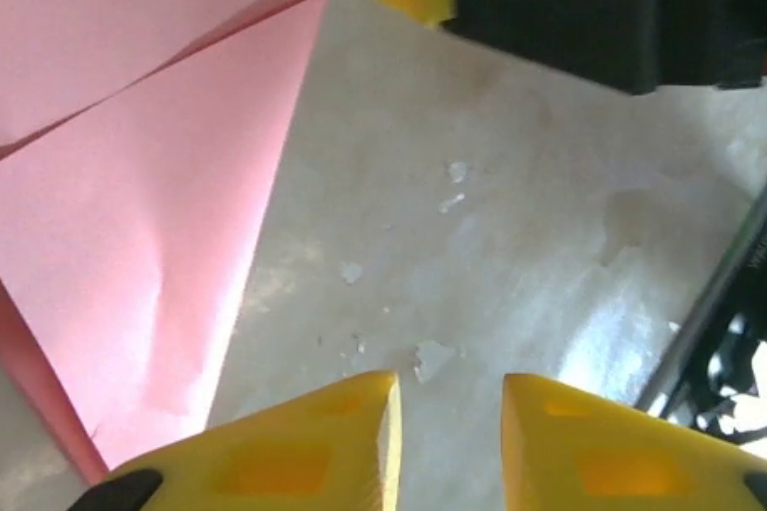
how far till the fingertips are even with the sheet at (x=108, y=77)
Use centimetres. Roughly 5.8 centimetres.
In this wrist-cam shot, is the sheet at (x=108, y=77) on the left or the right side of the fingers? Left.
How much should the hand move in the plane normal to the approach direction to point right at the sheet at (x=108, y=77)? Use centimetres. Left by 7.0 centimetres, up by 2.9 centimetres.
